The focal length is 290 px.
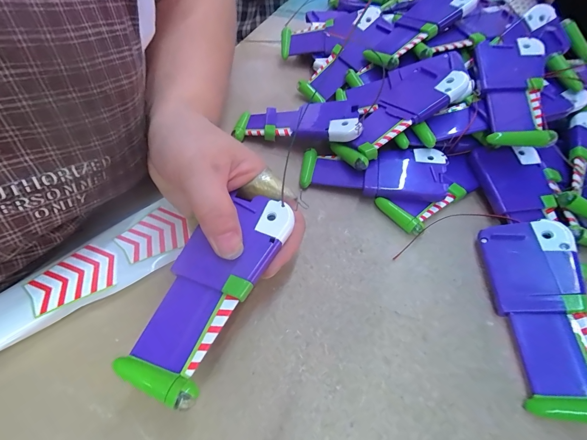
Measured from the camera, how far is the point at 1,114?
0.413ft

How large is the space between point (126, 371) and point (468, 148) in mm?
294

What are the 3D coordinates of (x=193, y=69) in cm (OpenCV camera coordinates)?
(-8.1, -12.2, 23.5)

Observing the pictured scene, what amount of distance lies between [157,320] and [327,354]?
9.9 centimetres

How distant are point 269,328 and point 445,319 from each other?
11.5cm

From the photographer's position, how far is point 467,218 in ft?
0.747

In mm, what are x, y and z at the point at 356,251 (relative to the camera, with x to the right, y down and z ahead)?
(47, 23, 217)

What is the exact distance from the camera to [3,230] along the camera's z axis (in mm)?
143

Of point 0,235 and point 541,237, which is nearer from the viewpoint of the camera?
point 0,235

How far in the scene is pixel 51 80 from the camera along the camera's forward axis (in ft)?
0.443

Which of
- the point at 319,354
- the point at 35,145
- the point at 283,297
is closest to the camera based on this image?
the point at 35,145

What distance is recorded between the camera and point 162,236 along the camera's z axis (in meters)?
0.212

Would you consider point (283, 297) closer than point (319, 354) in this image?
No

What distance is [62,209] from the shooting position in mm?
162

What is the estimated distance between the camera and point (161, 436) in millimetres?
150

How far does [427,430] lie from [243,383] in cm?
10.2

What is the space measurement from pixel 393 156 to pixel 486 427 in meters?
0.191

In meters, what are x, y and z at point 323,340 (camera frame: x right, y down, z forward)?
(0.018, 0.074, 0.178)

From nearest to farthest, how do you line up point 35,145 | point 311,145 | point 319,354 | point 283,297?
1. point 35,145
2. point 319,354
3. point 283,297
4. point 311,145

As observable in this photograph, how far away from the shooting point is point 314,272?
0.205 meters

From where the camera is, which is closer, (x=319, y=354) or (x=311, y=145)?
(x=319, y=354)

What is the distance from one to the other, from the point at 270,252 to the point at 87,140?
116 mm

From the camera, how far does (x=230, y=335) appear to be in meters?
0.177
